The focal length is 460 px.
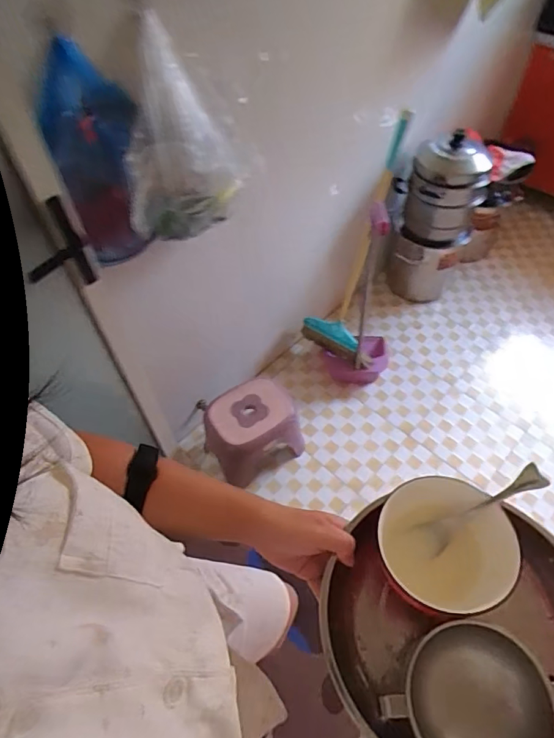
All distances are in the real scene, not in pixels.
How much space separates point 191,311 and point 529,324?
146.7 centimetres

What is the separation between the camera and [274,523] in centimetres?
46.5

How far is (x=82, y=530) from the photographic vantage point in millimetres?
298

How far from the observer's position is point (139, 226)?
0.923 m

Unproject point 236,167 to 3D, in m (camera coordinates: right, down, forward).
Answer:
(-0.090, -0.448, 1.017)

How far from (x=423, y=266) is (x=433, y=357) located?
37.8 centimetres

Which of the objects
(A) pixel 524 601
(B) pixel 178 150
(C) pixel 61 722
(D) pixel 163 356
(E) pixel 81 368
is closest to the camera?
(C) pixel 61 722

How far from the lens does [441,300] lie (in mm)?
2022

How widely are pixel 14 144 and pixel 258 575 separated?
78.8 cm

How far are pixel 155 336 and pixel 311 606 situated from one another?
49.09 inches

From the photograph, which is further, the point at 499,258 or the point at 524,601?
the point at 499,258

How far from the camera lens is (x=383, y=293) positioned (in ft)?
7.018

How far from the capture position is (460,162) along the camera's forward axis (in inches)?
61.94

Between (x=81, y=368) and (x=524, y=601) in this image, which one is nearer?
(x=524, y=601)

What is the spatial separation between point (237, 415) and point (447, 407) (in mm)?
819

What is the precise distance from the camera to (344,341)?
1713mm

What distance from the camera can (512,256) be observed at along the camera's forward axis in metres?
2.197

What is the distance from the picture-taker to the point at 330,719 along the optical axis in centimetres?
120.9

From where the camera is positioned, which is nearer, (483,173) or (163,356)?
(483,173)

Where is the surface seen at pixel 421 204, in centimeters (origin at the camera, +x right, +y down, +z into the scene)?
(52.6, -60.0, 167.9)

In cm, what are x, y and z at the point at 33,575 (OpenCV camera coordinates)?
(-13.8, 11.8, 26.1)

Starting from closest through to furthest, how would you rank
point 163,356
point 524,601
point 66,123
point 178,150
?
point 524,601 → point 66,123 → point 178,150 → point 163,356

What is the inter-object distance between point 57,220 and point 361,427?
1.253 meters
